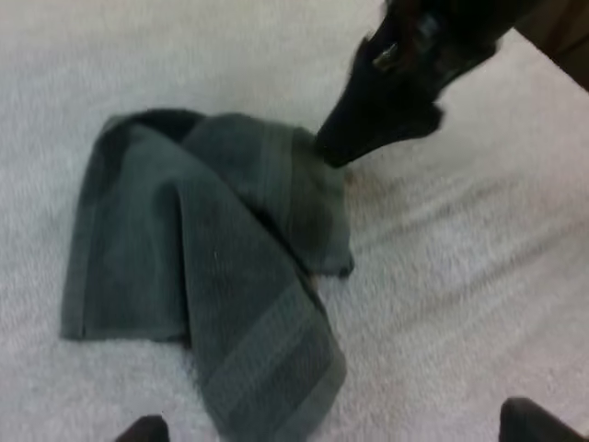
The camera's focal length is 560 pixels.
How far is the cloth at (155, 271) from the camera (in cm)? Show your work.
Physical span ≈ 16.9 cm
Edges: (69, 266), (309, 282)
Apparent span = √((309 - 69)² + (282 - 266)²) = 241 px
Depth = focal length × physical span / apparent span = 560 × 16.9 / 241 = 39.3 cm
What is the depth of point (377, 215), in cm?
49.1
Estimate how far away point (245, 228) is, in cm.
38.9
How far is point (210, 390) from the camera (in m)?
0.35
